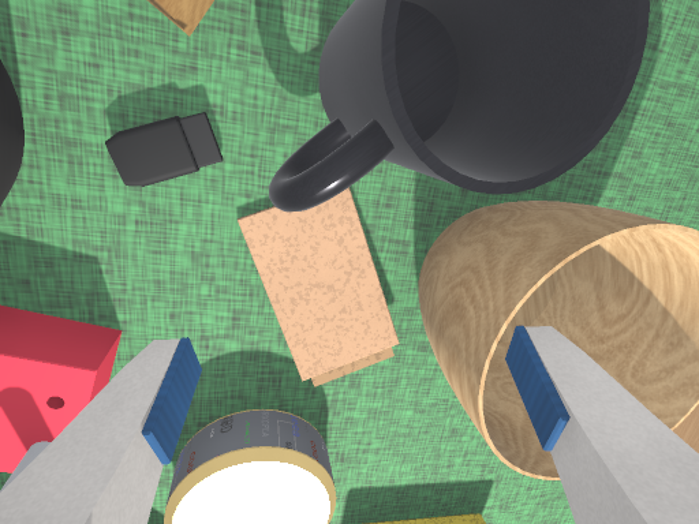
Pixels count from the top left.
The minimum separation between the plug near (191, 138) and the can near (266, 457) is 123mm.
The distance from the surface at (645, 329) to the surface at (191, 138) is 217mm.
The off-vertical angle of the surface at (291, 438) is 0°.
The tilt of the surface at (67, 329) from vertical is 0°.
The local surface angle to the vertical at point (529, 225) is 3°.
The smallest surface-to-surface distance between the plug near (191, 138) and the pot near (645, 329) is 103mm.
